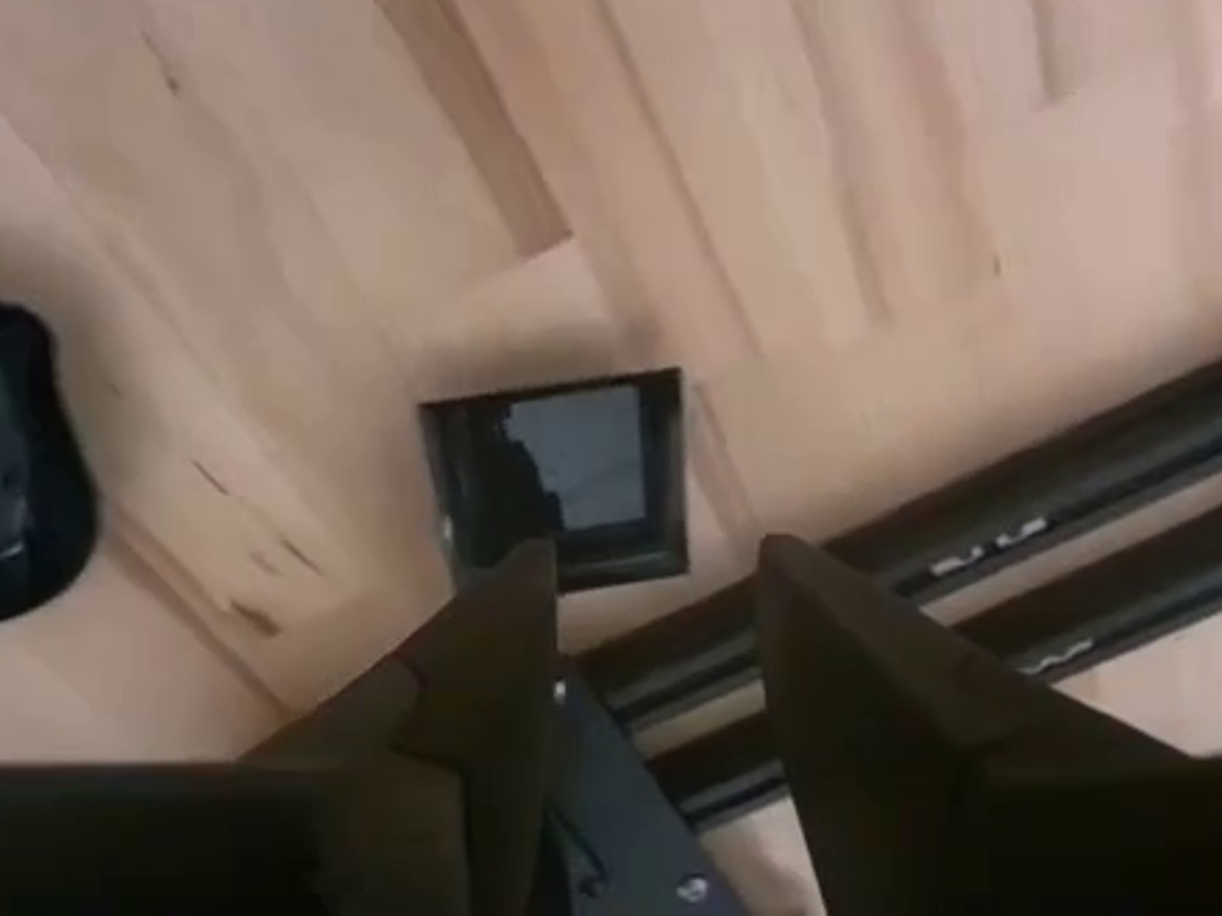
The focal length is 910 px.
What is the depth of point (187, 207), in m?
0.19
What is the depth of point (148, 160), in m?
0.19
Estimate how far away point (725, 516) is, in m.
0.25
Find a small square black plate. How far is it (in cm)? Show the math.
Pixel: (552, 458)
Edges: (442, 505), (684, 470)
Span in pixels = √((684 − 442)² + (505 − 470)²) = 245 px
Real span ≈ 6.0 cm
Depth = focal length × real span / span in pixels = 910 × 6.0 / 245 = 22.3 cm
